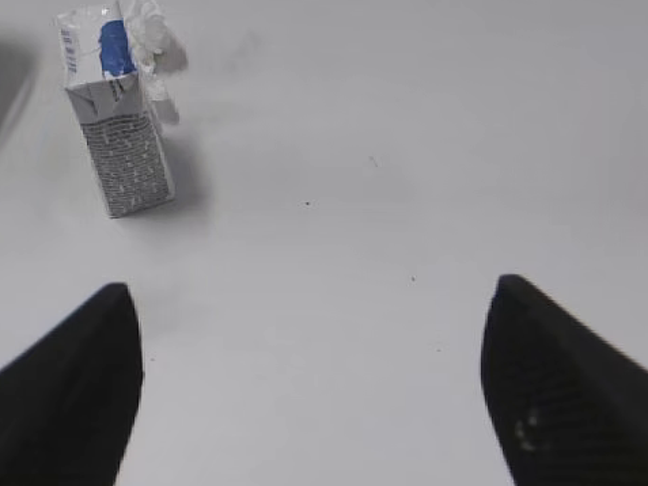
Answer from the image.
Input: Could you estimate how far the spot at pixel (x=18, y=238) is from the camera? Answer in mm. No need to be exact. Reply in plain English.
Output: The spot at pixel (x=18, y=238) has a depth from the camera of 386 millimeters.
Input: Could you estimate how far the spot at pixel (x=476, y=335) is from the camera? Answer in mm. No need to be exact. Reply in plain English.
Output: The spot at pixel (x=476, y=335) has a depth from the camera of 344 millimeters.
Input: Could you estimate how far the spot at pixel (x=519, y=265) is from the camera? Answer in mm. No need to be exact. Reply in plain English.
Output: The spot at pixel (x=519, y=265) has a depth from the camera of 368 millimeters.
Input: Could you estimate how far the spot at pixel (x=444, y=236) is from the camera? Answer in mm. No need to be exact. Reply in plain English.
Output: The spot at pixel (x=444, y=236) has a depth from the camera of 379 millimeters.
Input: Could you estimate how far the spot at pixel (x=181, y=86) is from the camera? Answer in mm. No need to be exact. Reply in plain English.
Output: The spot at pixel (x=181, y=86) has a depth from the camera of 457 millimeters.
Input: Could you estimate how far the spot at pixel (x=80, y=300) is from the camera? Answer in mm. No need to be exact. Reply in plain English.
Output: The spot at pixel (x=80, y=300) has a depth from the camera of 361 millimeters.
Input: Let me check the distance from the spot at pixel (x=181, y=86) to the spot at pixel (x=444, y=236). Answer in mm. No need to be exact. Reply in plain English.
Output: Going straight from the spot at pixel (x=181, y=86) to the spot at pixel (x=444, y=236) covers 213 millimeters.
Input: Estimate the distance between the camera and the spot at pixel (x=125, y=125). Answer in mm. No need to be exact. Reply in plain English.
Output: The distance between the lens and the spot at pixel (x=125, y=125) is 336 millimeters.
